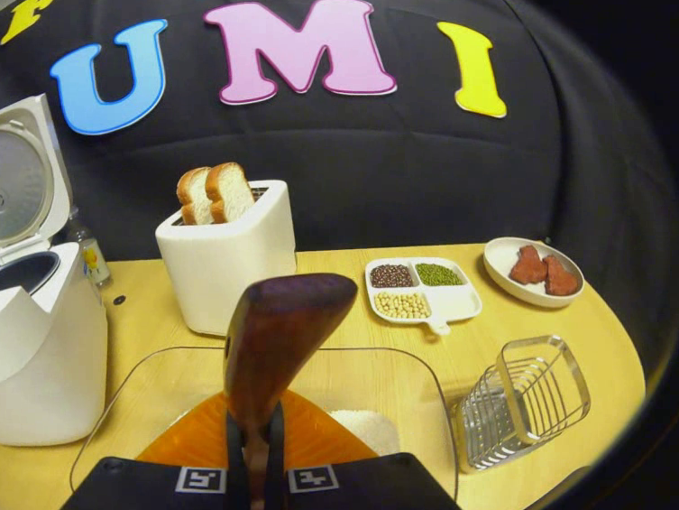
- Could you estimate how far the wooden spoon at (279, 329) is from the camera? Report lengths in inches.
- It's roughly 2.6 in from the lens.
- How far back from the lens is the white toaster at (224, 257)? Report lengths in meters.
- I'd say 0.261 m.
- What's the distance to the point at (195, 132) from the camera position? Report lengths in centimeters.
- Maybe 47.7 cm.
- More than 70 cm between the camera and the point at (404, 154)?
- no
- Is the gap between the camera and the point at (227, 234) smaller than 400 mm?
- yes
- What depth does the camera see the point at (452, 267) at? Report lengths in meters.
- The point at (452, 267) sits about 0.462 m away.
